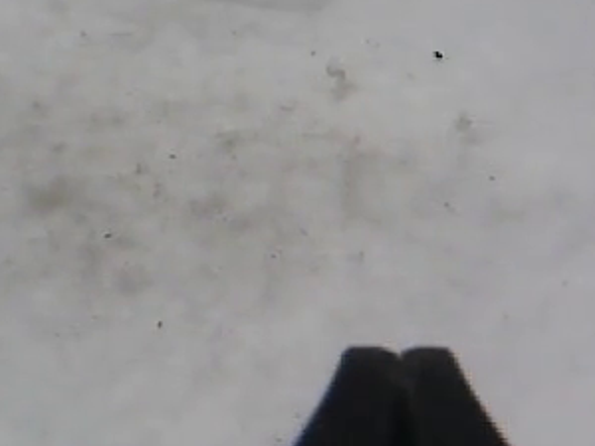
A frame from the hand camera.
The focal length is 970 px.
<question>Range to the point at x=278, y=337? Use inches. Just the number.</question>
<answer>11.7</answer>
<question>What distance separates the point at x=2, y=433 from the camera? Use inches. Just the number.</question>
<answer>11.2</answer>
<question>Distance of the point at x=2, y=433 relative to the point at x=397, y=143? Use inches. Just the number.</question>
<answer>6.3</answer>
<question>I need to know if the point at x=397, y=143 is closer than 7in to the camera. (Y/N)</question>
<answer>N</answer>
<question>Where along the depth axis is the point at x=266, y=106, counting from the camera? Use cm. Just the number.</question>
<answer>37.9</answer>
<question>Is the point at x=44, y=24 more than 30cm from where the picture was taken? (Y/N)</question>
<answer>Y</answer>
